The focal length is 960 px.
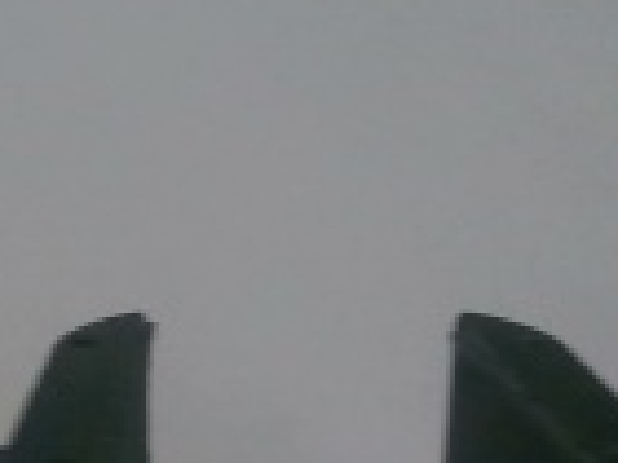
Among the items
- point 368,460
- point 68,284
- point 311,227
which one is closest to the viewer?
point 368,460

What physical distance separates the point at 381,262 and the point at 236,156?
0.220 ft

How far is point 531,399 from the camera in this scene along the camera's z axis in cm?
8.7

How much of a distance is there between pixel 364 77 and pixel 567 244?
4.07 inches

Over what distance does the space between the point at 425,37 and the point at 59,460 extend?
33.2 cm

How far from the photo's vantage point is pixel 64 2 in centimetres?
39.6

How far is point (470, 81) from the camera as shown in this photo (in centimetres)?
36.6

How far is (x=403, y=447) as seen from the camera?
25.0cm

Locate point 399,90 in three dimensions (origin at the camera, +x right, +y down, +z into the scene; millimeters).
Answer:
(31, -50, 360)

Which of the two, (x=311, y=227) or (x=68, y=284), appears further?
(x=311, y=227)

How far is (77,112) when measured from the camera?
0.345m

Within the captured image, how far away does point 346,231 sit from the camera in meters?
0.307

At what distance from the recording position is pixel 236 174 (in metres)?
0.324

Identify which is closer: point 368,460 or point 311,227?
point 368,460

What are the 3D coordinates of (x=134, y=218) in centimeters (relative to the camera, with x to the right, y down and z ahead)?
(-5.7, -0.4, 30.7)

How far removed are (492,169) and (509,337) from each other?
23.7 cm

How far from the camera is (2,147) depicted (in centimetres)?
33.0

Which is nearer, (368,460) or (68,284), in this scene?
(368,460)

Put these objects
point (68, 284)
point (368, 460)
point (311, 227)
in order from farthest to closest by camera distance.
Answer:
point (311, 227), point (68, 284), point (368, 460)

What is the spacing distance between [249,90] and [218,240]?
78 mm

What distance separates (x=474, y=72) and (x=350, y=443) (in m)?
0.171

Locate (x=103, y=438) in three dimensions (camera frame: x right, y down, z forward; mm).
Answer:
(-17, 17, 76)

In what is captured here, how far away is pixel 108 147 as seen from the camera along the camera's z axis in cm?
33.2
